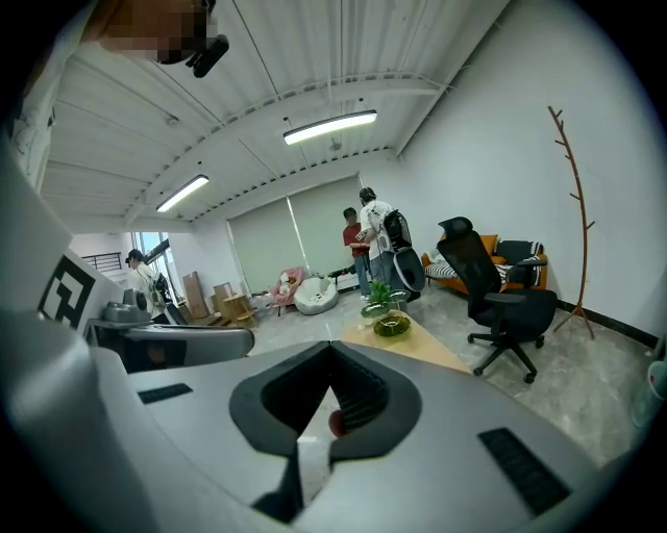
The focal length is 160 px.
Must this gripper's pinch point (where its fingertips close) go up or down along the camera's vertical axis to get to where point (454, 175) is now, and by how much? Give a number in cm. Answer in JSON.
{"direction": "up", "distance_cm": 138.3}

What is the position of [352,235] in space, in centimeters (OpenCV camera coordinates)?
(33.1, -46.7, 257.9)

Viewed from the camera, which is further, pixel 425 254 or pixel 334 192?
pixel 334 192

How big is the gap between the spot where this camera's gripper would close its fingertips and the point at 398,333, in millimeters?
1027

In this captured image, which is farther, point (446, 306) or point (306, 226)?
point (306, 226)

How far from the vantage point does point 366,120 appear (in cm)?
156.0

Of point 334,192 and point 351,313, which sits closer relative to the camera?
point 351,313

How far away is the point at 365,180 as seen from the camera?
3.260m

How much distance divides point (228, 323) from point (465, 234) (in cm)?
471.5

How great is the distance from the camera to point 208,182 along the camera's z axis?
2.262m

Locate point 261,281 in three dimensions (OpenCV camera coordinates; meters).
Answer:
(-1.841, 0.459, 3.815)

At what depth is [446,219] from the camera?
2.369 metres

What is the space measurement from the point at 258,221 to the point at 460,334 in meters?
4.302

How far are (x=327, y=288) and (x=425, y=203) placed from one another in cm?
270.0

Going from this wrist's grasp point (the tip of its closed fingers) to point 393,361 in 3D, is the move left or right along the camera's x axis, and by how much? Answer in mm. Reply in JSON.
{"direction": "right", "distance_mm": 40}

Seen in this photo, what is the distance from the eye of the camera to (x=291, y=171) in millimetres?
3121

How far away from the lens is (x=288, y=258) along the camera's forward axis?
3.732 m

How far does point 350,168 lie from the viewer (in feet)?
10.597

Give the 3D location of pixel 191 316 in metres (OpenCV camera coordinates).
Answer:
(-4.233, 1.596, 3.622)

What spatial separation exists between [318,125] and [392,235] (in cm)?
155.1

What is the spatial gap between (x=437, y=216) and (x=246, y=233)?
433.3 centimetres

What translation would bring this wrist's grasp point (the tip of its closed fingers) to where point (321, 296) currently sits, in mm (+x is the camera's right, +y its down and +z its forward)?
(-221, 600, 3006)

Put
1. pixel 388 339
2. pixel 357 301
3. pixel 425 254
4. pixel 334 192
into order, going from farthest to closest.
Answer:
pixel 334 192 → pixel 357 301 → pixel 425 254 → pixel 388 339

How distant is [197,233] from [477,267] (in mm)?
5612

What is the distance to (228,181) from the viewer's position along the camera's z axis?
8.413ft

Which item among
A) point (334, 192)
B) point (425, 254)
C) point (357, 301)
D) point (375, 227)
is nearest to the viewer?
point (375, 227)

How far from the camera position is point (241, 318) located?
9.442 ft
